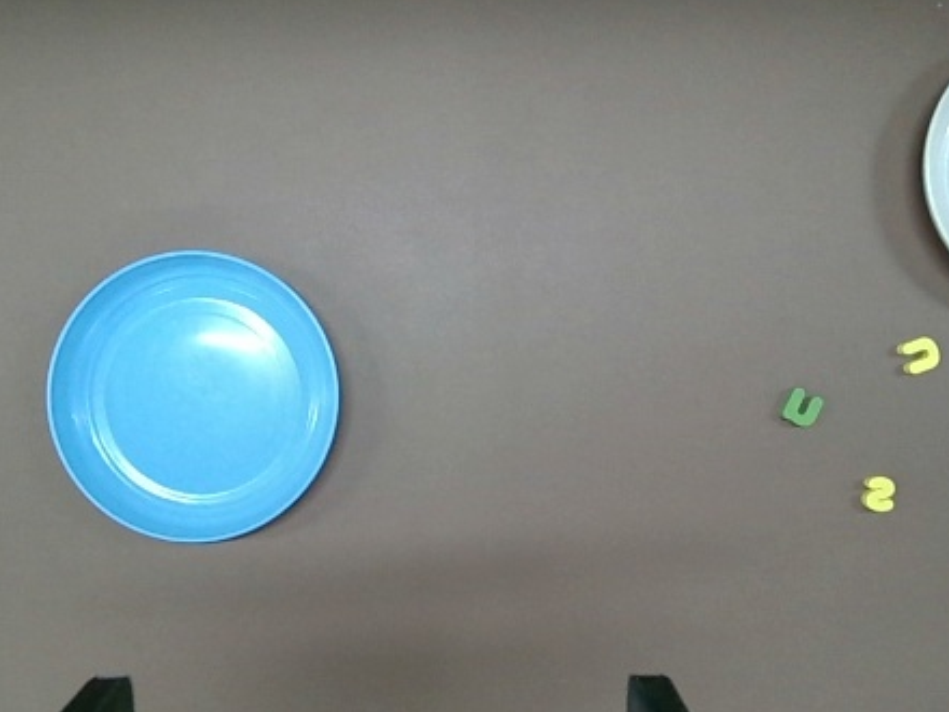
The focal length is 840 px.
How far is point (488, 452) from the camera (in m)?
0.591
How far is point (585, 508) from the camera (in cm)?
59.2
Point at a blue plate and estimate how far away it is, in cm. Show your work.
Position in the image: (193, 385)
Opposite edges: (193, 251), (193, 542)
Span in the image = 542 - 251 = 291 px
Real span ≈ 19.9 cm
Distance from the camera = focal length × real span / span in the image = 840 × 19.9 / 291 = 57.4 cm
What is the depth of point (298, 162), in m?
0.589
